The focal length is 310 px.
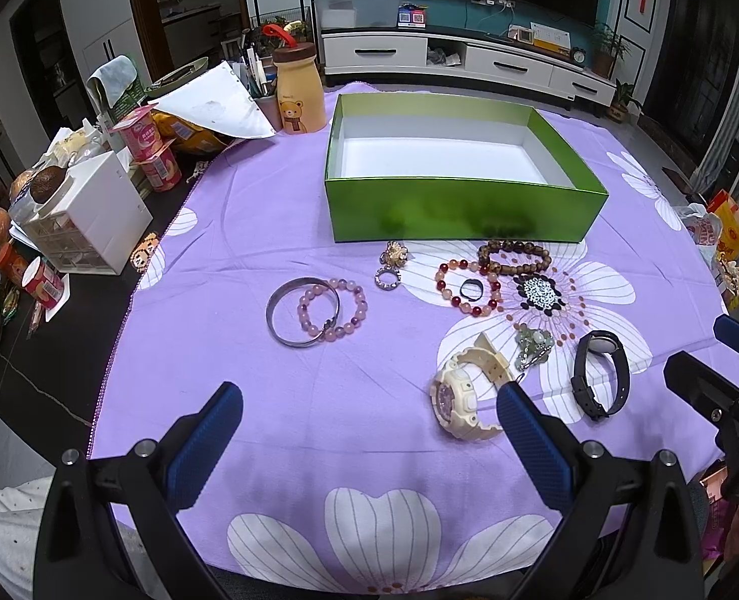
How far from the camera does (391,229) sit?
27.5 cm

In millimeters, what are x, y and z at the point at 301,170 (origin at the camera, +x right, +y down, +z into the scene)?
(-85, -162, 356)

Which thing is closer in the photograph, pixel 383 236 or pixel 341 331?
pixel 341 331

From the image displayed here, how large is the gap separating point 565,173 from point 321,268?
30.6 cm

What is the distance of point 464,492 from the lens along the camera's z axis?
0.173 m

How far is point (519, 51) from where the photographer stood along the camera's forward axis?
1.240 metres

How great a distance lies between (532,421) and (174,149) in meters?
0.525

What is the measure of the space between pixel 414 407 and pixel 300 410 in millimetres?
81

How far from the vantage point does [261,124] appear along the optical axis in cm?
37.3

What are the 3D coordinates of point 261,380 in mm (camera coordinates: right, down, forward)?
(-81, 61, 219)

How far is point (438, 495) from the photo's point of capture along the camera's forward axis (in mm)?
173

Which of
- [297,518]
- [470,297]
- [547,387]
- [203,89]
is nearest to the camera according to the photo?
[297,518]

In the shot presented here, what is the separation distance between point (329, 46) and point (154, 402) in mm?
1890

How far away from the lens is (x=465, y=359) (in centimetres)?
21.6

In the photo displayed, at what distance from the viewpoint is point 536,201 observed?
0.242 m

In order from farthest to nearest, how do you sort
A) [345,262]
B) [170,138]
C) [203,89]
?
[203,89], [170,138], [345,262]

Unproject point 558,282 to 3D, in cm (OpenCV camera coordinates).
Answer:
(18.3, -1.6, 26.0)

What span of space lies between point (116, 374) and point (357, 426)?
23.4cm

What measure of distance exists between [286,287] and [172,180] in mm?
287

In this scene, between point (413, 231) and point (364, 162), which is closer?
point (413, 231)

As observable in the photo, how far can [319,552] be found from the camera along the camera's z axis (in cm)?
15.2

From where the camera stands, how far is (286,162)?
0.367m

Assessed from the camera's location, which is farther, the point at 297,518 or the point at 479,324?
the point at 479,324
